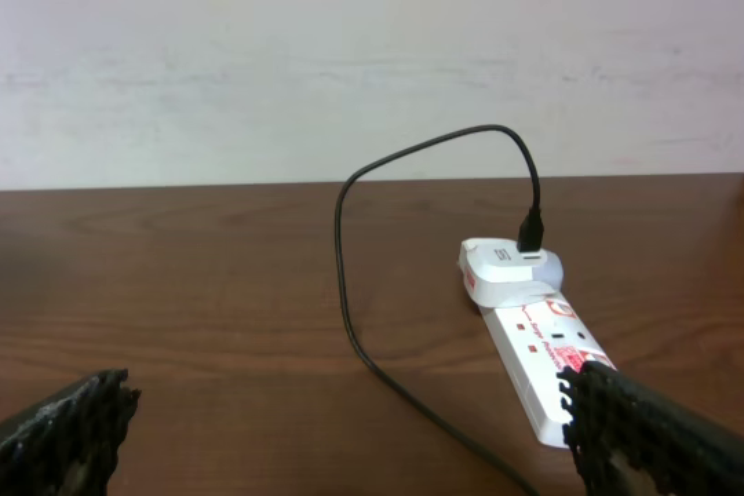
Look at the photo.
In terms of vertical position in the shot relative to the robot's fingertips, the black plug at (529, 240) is further up.
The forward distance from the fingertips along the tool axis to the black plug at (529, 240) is 24cm.
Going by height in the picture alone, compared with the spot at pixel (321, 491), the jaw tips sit higher.
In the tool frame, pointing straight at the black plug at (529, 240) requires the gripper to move down.
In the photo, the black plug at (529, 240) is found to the right of the gripper.
